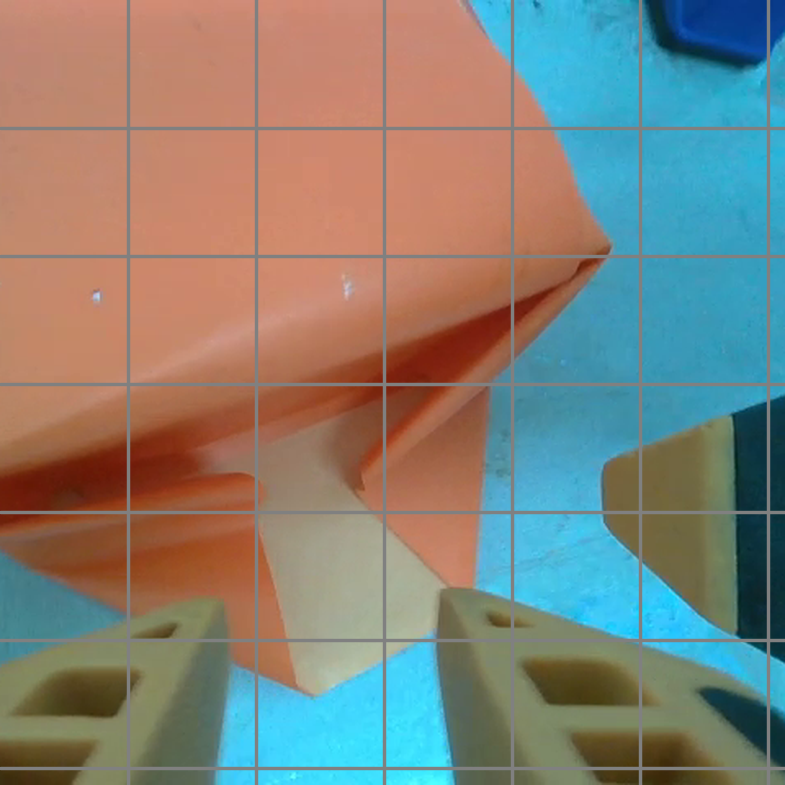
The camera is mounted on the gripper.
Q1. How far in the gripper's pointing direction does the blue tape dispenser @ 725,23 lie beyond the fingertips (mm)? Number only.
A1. 269

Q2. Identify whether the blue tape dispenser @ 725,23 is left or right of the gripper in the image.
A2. right

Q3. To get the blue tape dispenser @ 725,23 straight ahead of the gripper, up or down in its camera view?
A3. up

